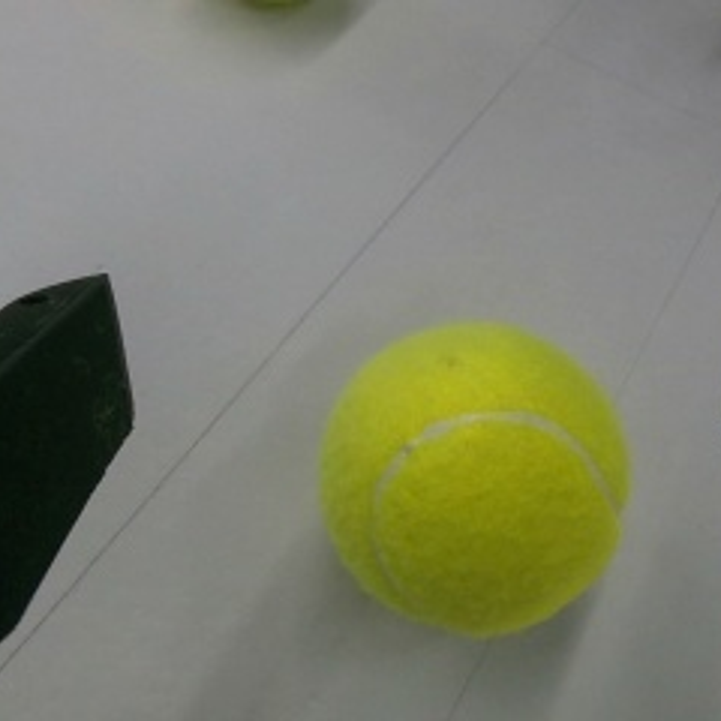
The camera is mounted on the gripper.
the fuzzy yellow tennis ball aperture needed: 6.2 cm
